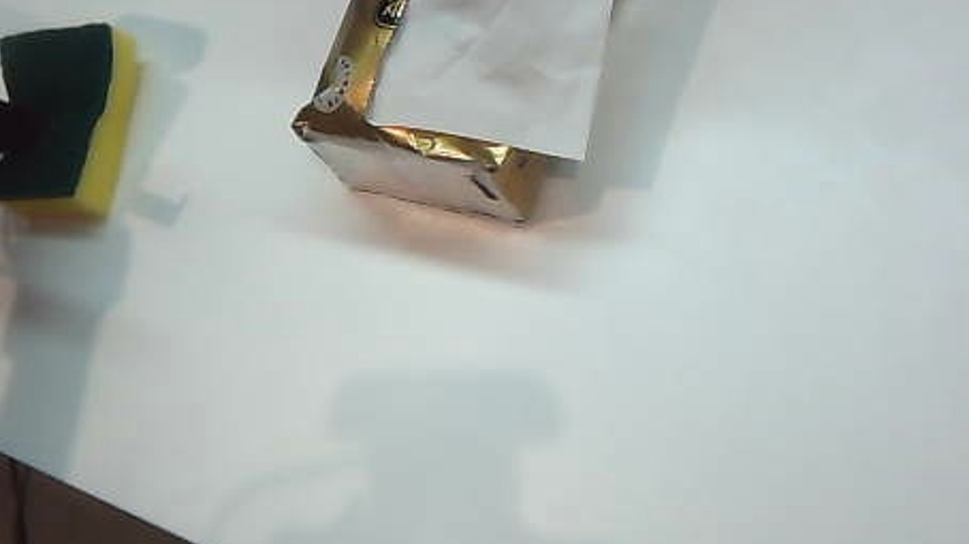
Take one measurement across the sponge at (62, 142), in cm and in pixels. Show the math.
Actual size ≈ 10.6 cm
Edges: (56, 214), (73, 27)
Apparent size = √((73 - 56)² + (214 - 27)²) = 188 px
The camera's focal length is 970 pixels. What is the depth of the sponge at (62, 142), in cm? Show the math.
Distance from the camera = focal length · actual size / apparent size = 970 · 10.6 / 188 = 54.7 cm
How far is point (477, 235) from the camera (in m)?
0.42
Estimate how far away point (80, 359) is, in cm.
51.1
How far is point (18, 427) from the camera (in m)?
0.52
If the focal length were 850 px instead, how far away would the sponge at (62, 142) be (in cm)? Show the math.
Distance from the camera = focal length · actual size / apparent size = 850 · 10.6 / 188 = 47.9 cm
